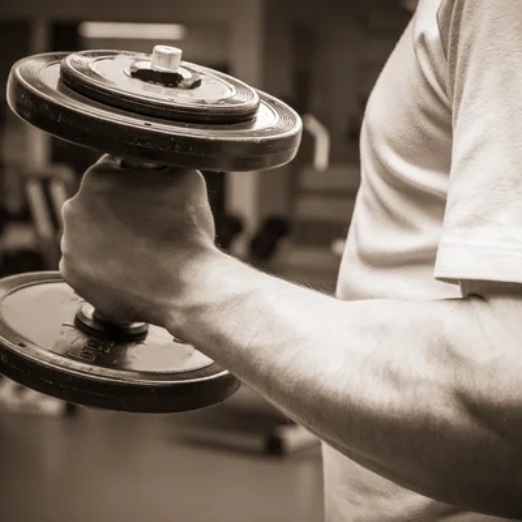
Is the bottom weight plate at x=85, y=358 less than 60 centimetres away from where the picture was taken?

No

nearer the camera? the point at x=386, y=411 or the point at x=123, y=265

The point at x=386, y=411

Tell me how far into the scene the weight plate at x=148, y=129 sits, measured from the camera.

83.2 centimetres

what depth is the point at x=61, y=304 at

108.6 centimetres

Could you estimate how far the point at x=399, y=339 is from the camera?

72.7 centimetres

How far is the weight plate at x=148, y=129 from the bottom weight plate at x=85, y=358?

19.9 centimetres

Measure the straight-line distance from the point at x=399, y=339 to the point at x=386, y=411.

4.0 centimetres

